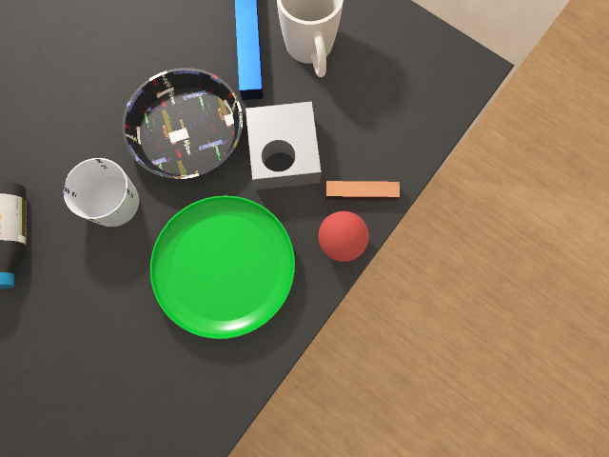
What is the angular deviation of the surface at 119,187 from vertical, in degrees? 90
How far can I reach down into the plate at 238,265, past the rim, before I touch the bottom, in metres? 0.015
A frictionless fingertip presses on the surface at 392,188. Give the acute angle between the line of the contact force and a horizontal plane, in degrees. 90
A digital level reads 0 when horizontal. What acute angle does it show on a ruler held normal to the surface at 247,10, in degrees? 90
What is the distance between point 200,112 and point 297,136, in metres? 0.135
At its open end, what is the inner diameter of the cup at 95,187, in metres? 0.068
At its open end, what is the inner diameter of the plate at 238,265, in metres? 0.160
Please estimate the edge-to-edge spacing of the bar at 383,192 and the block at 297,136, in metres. 0.007
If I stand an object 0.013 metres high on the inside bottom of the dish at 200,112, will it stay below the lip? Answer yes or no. Yes
